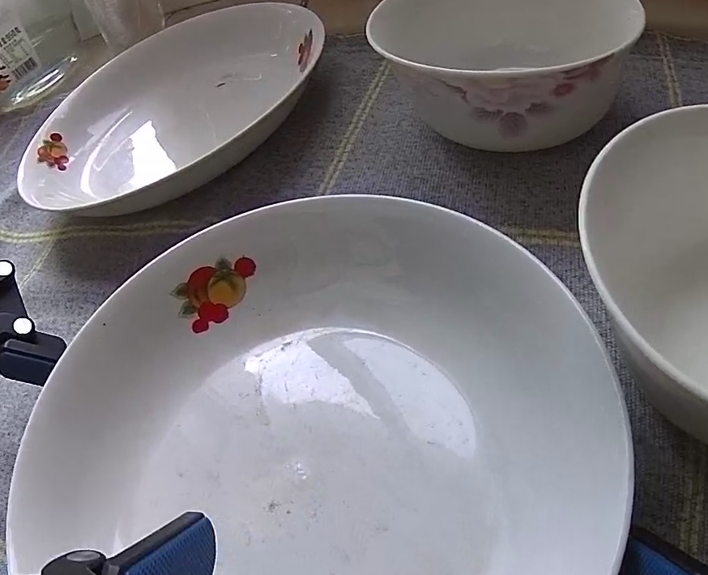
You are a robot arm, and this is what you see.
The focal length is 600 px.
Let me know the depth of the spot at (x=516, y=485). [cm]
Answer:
14.6 centimetres
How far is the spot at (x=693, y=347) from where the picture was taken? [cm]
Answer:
16.2 centimetres
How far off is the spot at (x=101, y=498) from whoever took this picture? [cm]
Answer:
17.7 centimetres
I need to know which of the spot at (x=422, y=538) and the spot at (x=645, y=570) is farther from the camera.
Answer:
the spot at (x=422, y=538)
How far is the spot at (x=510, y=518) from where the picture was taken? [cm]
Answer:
14.1 centimetres
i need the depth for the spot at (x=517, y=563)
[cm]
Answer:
13.1 centimetres
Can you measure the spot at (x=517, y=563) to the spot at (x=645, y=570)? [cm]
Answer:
3.7 centimetres
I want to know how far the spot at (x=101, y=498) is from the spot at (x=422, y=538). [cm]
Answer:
10.6 centimetres
